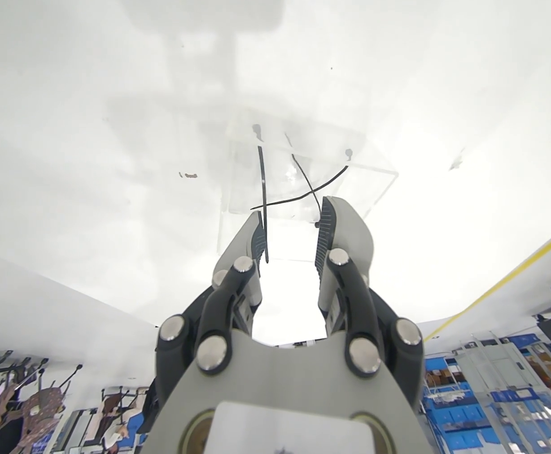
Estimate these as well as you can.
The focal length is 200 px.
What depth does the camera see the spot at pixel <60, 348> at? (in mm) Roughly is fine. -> 2460 millimetres.
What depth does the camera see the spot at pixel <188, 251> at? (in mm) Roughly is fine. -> 216 millimetres.
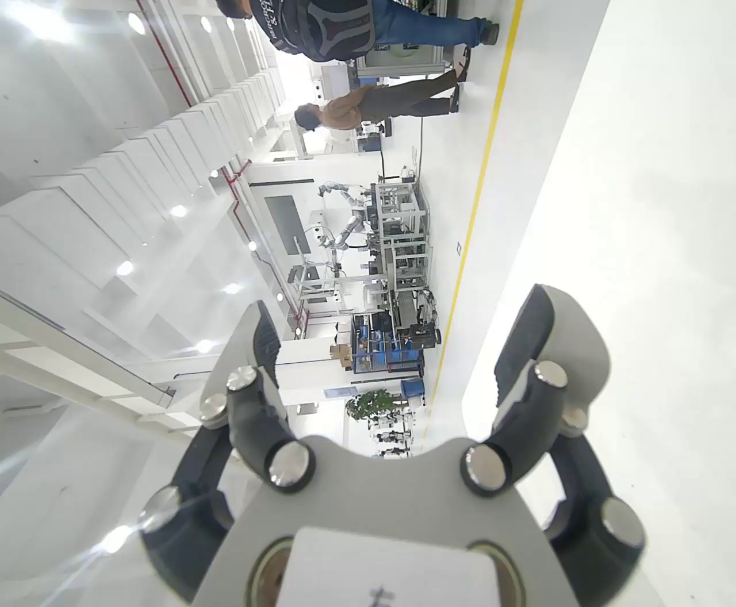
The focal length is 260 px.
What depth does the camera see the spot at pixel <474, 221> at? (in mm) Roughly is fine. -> 2371 millimetres.
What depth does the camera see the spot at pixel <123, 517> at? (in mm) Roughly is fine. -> 3259 millimetres.
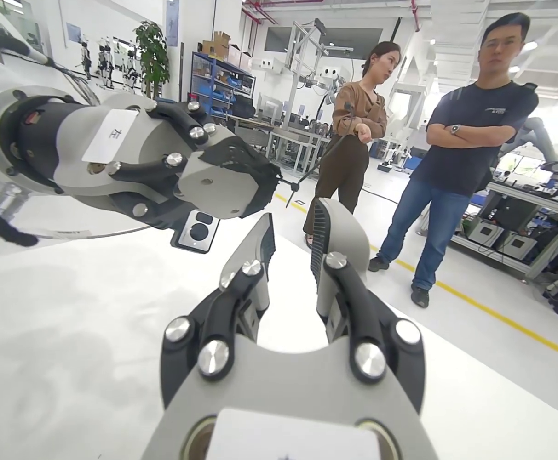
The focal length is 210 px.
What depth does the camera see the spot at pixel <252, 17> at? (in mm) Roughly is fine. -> 5105 millimetres.
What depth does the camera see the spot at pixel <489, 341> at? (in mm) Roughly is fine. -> 1315 millimetres.
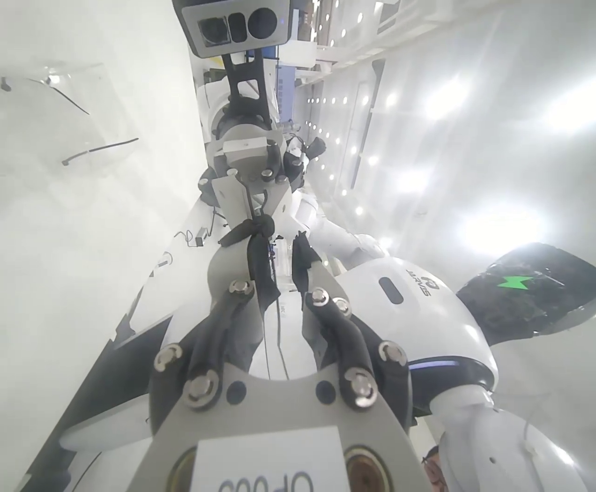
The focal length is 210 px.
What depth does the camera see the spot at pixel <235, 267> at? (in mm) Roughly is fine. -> 108 millimetres.
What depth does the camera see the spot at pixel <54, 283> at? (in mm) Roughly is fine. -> 223 millimetres.
